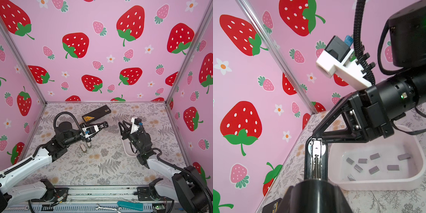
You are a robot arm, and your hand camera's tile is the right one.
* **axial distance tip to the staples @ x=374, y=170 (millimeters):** 210
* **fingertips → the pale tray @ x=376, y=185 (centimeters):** 27.7
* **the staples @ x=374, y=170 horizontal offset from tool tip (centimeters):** 17.9 right
